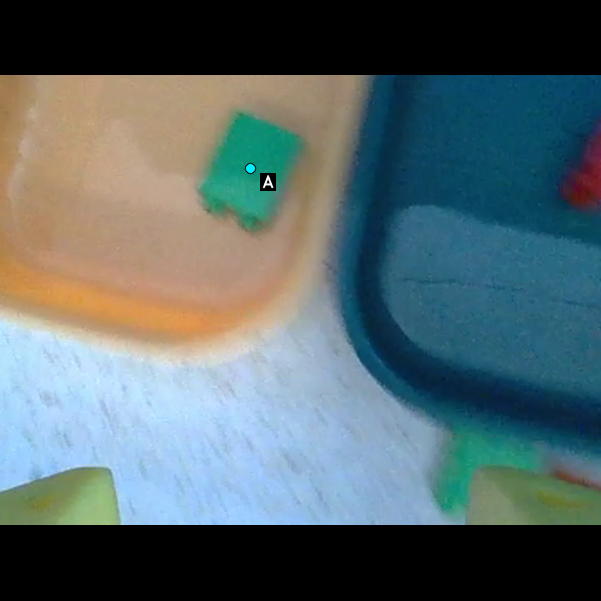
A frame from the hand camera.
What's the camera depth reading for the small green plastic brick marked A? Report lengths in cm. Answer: 26.2 centimetres
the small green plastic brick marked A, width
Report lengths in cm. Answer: 3.4 centimetres
